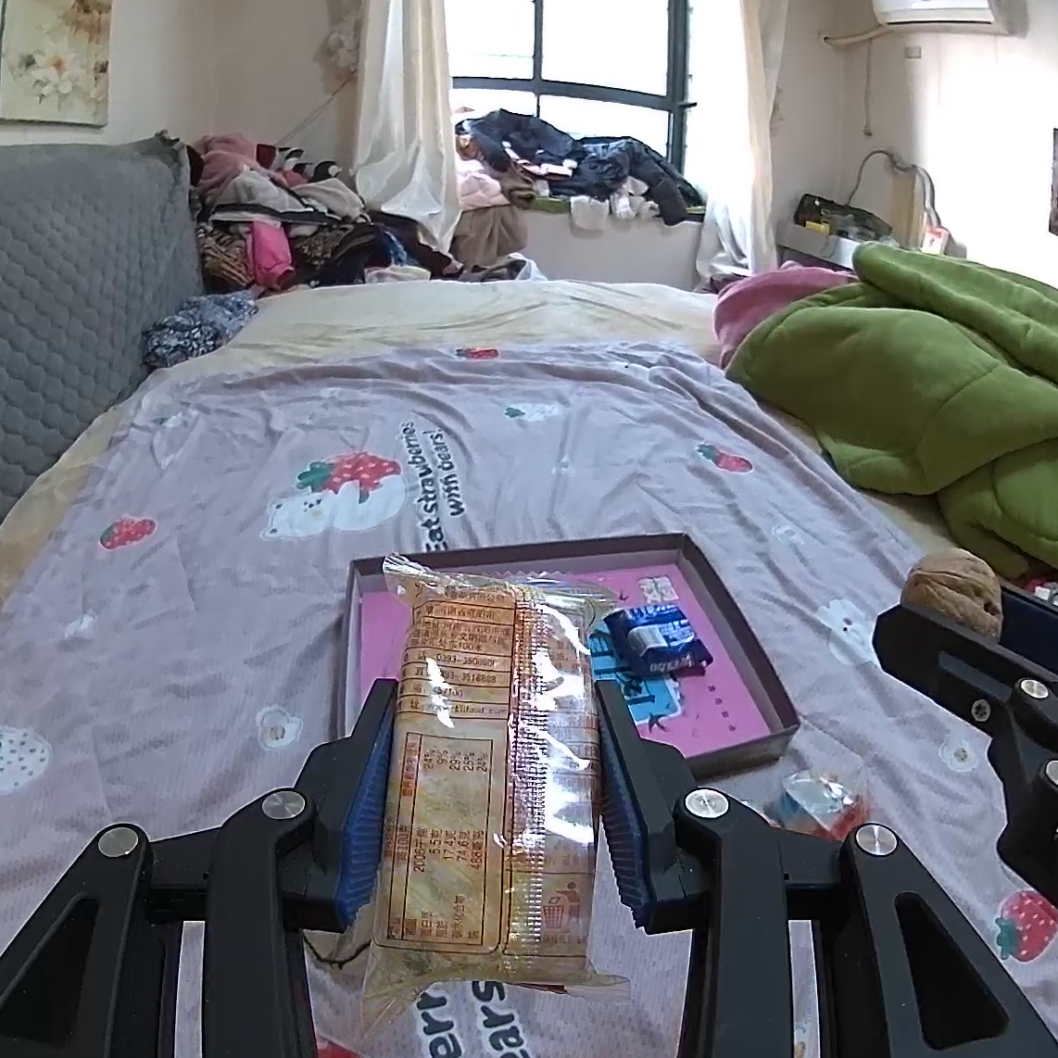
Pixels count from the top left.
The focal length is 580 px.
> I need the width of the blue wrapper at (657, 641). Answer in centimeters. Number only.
6.1
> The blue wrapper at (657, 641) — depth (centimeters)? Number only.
40.3
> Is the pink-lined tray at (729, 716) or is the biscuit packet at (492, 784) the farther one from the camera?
pink-lined tray
